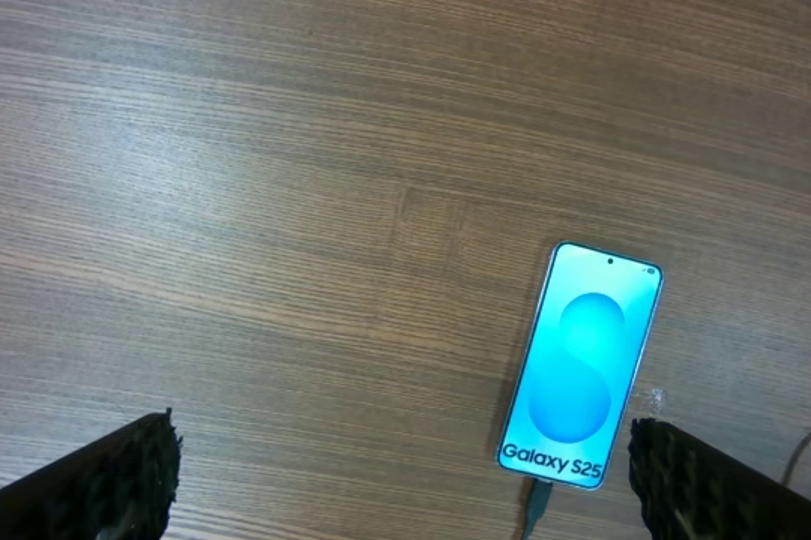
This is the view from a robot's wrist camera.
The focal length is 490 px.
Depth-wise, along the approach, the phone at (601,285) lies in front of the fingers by 19 cm.
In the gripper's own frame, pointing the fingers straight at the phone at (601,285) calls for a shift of 11 cm to the right and 7 cm down.
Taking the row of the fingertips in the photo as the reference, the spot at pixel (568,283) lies above it.
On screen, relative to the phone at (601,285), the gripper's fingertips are lower.
